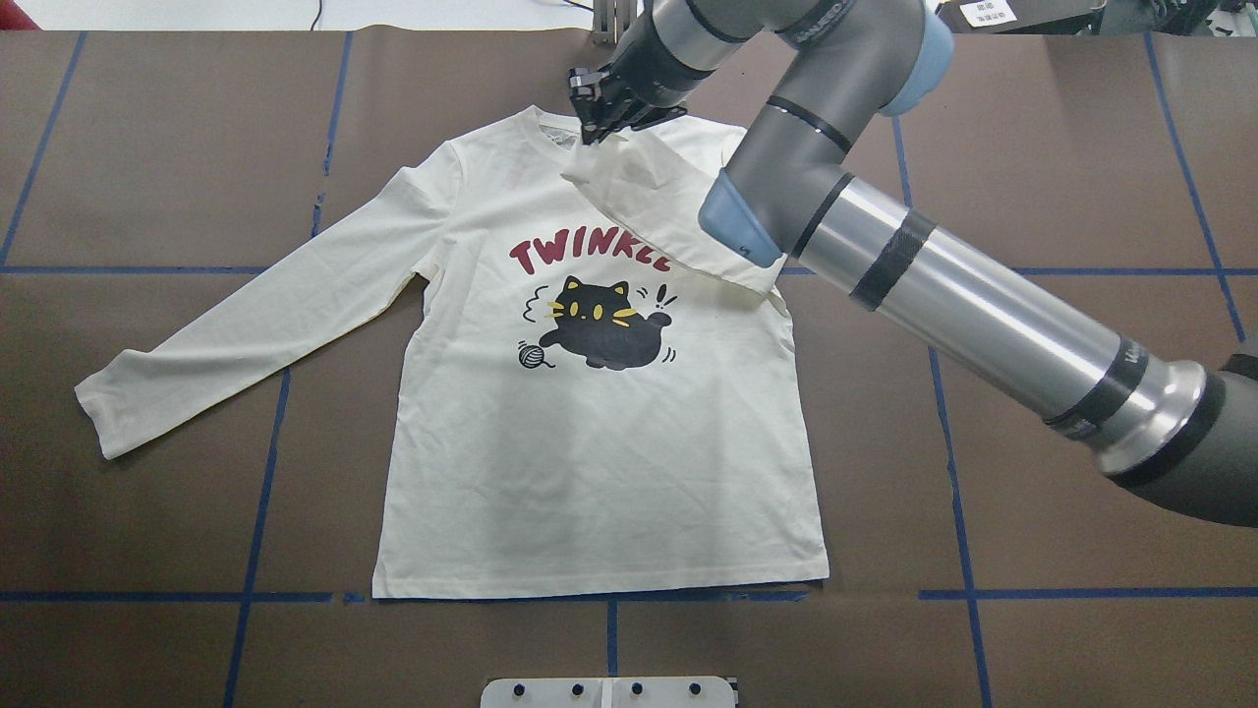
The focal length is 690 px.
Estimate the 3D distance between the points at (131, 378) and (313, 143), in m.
0.387
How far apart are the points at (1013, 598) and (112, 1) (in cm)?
164.4
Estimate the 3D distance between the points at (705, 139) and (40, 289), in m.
0.888
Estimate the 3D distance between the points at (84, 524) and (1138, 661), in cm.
116.8
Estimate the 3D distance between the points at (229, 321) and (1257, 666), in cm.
124.2
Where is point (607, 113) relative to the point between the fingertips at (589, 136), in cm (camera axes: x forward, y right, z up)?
-6.9, 2.2, -0.1
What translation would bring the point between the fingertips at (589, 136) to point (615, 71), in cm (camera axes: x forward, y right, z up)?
-12.6, 3.1, 1.5
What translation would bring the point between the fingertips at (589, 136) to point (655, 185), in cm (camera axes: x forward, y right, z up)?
12.0, 7.2, -2.2
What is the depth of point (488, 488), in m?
0.794
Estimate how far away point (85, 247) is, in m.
0.899
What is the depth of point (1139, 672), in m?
0.736
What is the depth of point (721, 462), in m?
0.809
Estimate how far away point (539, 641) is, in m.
0.738
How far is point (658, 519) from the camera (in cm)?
78.5
